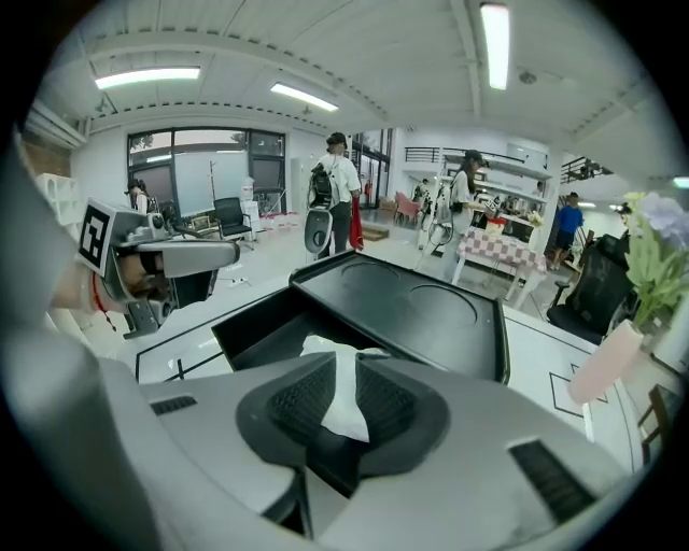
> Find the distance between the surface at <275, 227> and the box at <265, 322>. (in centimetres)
392.2 cm
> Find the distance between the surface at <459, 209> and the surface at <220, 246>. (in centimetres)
181.1 cm
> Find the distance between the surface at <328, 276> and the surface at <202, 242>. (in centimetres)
15.2 cm
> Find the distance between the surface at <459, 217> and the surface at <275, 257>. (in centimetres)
265.6 cm
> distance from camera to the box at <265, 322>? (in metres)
0.186 m
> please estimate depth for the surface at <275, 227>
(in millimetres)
3618 mm
